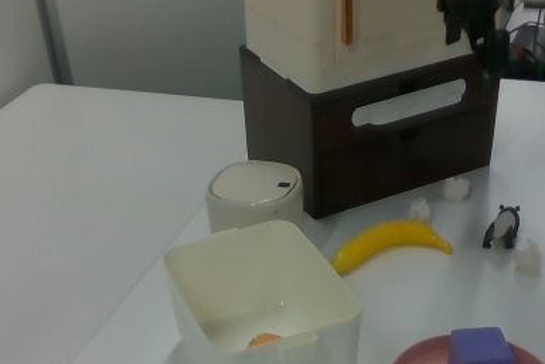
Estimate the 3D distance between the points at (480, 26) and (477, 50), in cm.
3.7
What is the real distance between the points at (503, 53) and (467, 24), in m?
0.061
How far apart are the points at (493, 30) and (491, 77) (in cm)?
8.4
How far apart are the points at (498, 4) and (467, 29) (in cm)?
5.2
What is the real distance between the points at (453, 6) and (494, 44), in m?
0.073
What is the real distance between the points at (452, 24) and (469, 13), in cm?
11.6
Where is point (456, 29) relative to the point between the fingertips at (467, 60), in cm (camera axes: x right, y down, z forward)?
-1.6, -4.6, 0.3
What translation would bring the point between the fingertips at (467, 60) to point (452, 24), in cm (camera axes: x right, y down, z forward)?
-2.4, -4.8, -0.8
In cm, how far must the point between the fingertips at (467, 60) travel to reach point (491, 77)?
5.9
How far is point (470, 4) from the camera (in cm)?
110.5
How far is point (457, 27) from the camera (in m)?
1.241
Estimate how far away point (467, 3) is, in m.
1.105
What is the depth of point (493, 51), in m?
1.131
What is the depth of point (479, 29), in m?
1.141
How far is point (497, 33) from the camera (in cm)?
112.3
